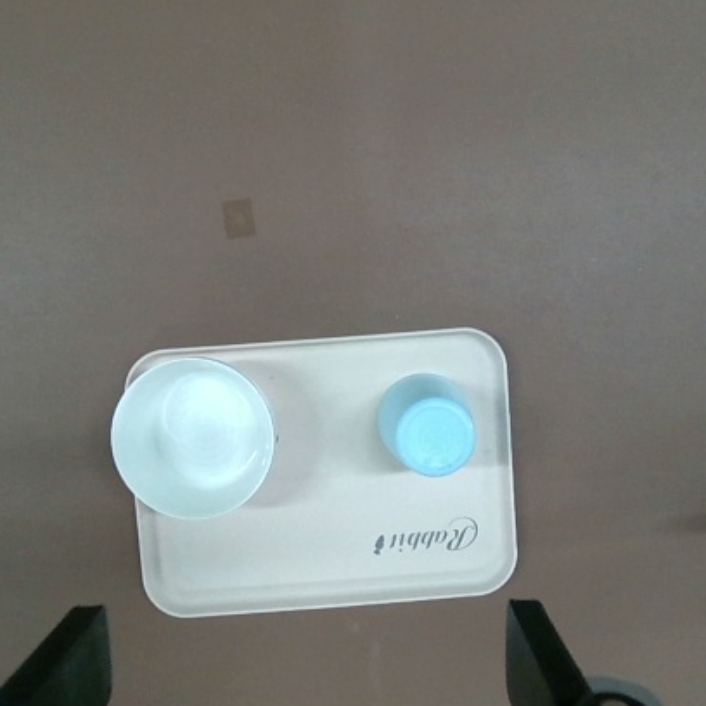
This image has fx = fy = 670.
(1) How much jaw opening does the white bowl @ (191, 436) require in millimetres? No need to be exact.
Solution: 118
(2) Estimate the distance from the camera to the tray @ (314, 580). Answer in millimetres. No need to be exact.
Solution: 557
